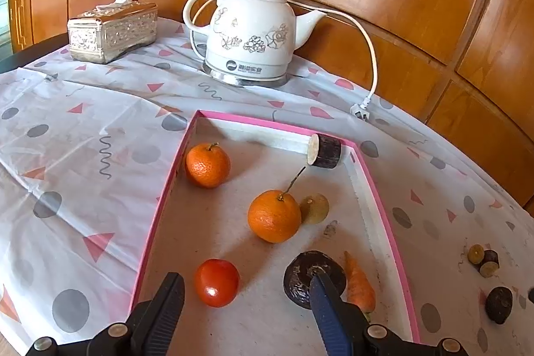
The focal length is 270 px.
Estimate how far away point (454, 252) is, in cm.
26.2
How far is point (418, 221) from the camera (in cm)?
27.6
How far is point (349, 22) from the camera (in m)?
0.388
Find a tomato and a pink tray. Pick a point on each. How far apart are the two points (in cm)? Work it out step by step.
Tomato: at (217, 281), depth ≈ 15.6 cm
Pink tray: at (350, 216), depth ≈ 24.8 cm
Offset across the image ≈ 12.4 cm
Depth offset = 24.8 - 15.6 = 9.2 cm
Straight-line distance = √(offset across the image² + depth offset²) = √(12.4² + 9.2²) = 15.4 cm
